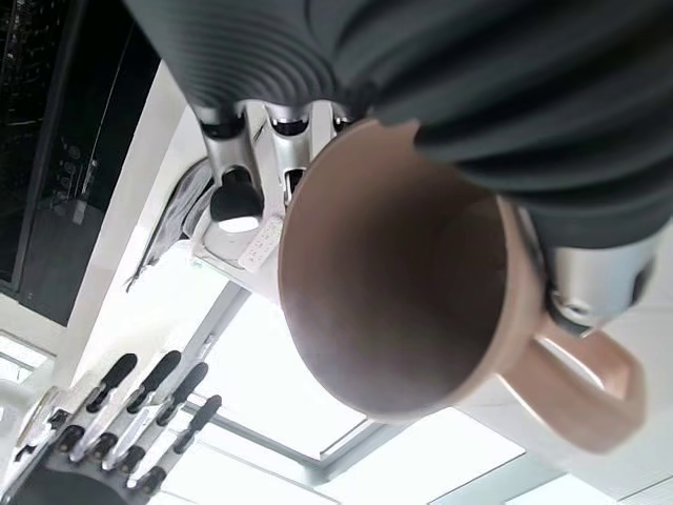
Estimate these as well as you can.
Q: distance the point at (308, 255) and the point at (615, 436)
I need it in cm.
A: Just about 11.4 cm.
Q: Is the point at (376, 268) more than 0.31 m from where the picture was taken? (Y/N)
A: N.
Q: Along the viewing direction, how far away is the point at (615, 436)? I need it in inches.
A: About 3.8 in from the camera.
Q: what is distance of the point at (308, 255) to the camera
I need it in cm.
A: Estimated at 13.1 cm.
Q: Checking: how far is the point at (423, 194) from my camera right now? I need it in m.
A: Its depth is about 0.132 m.
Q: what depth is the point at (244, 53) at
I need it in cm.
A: The camera is 6.5 cm from the point at (244, 53).
